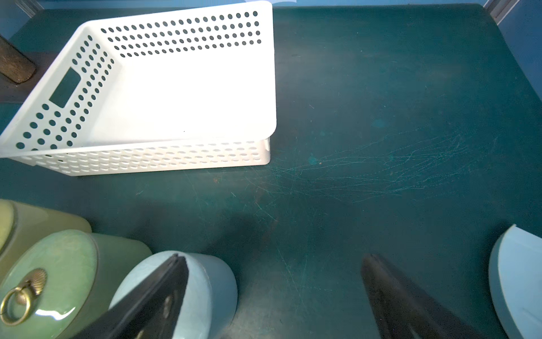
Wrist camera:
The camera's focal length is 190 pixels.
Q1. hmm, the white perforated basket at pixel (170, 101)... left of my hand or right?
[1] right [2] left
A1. 2

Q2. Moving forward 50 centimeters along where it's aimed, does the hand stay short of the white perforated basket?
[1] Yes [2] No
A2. 2

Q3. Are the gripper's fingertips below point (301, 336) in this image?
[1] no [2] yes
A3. 1

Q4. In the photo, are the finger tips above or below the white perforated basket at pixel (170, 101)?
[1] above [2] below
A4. 2

